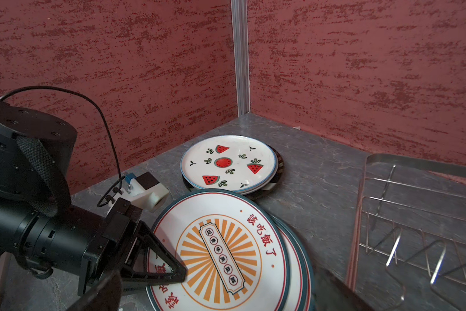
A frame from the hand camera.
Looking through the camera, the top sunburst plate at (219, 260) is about 9.8 in away.
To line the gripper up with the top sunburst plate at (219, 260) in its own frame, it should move 0.3 in to the right and 4.8 in down.
